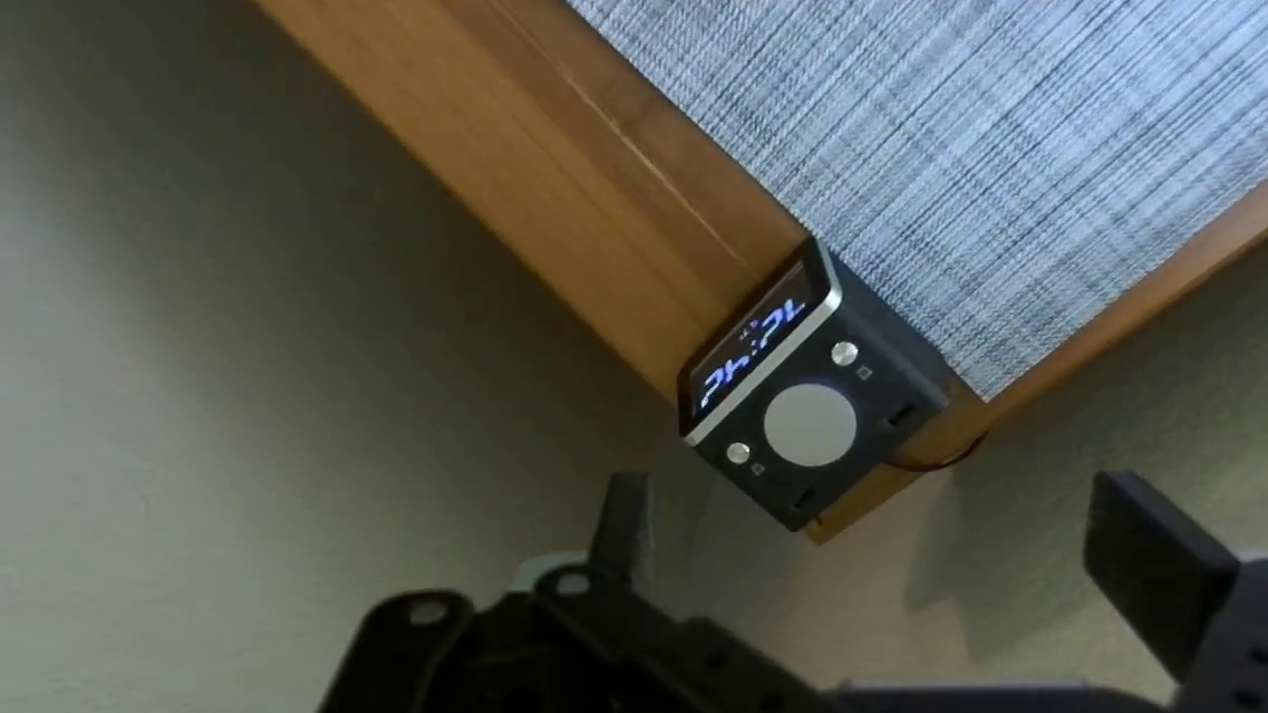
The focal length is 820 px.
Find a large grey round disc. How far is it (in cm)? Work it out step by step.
Pixel: (810, 417)
Edges: (764, 425), (855, 425)
Size in pixels = 855 - 764 = 91 px
Physical size ≈ 3.8 cm
Distance = focal length × physical size / size in pixels = 820 × 3.8 / 91 = 34.2 cm
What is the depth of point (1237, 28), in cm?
32.4
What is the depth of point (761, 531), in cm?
69.7
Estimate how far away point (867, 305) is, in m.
0.345
